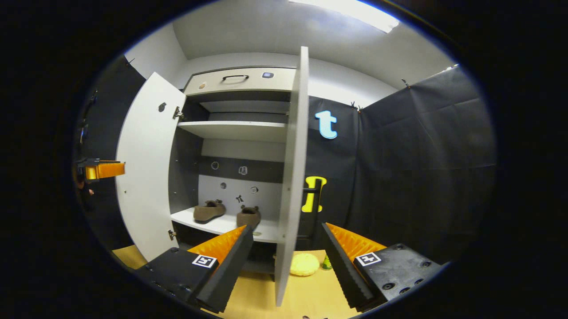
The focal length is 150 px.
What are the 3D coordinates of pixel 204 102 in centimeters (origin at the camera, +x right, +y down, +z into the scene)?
(-39.5, -34.2, 54.9)

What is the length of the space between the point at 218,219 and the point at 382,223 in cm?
102.2

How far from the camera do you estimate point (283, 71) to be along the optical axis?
481mm

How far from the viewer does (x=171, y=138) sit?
1.427 feet

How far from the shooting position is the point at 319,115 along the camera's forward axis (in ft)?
3.57

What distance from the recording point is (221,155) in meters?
0.72

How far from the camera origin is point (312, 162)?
103.2cm

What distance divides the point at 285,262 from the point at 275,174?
568 mm

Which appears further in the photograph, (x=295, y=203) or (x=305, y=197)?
(x=305, y=197)

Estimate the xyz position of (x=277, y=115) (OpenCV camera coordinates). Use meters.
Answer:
(-0.044, -0.303, 0.752)

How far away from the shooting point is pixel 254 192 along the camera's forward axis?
714mm

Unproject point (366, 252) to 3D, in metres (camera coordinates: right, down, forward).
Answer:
(0.062, 0.078, 0.073)

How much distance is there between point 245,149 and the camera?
0.73 m

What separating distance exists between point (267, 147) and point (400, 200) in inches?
36.16

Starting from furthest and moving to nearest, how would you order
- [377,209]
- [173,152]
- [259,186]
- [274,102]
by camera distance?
[377,209] → [259,186] → [274,102] → [173,152]

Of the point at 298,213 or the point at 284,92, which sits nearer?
the point at 298,213

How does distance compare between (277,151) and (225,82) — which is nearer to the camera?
(225,82)

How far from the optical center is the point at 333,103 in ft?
3.70

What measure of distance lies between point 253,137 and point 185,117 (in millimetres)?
360

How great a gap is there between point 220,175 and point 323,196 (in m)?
0.74

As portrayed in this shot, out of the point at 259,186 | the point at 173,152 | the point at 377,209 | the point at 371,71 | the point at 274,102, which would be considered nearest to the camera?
the point at 173,152

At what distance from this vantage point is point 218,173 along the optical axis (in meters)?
0.71

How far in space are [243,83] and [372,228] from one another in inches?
50.39
